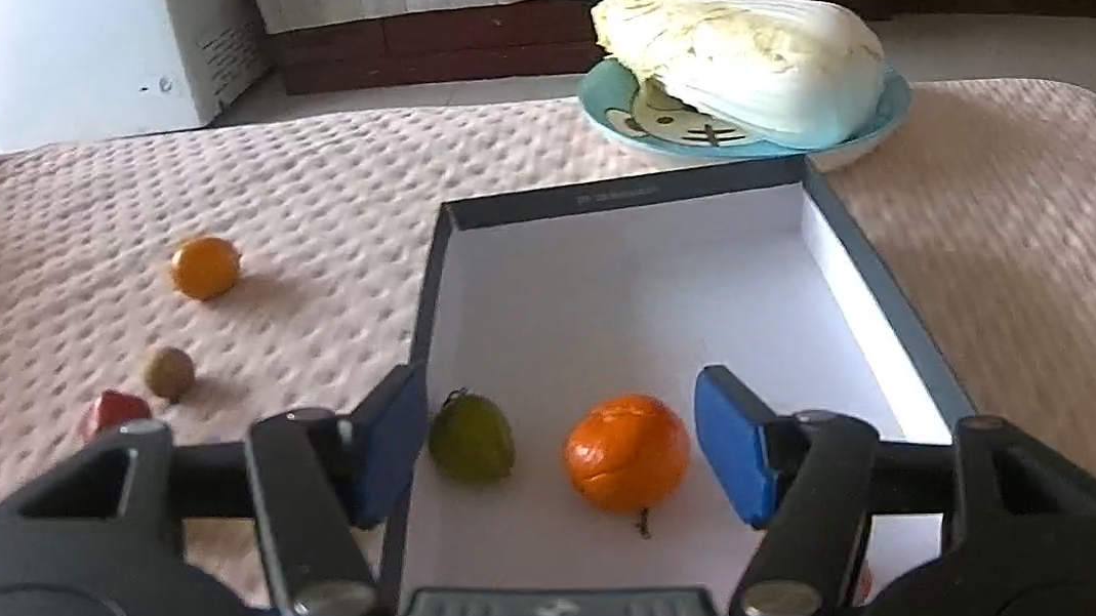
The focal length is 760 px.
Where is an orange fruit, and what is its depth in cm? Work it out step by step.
Position in the image: (625, 455)
Edges: (586, 497), (672, 411)
Apparent span = sqrt((672 - 586)^2 + (497 - 411)^2) = 122 px
Physical span ≈ 3.8 cm
Distance = focal length * physical span / apparent span = 760 * 3.8 / 122 = 23.7 cm
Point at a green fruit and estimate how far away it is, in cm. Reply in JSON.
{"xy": [472, 442], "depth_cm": 24.6}
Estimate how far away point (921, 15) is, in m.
2.103
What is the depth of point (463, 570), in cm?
21.9
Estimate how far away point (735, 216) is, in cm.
35.3
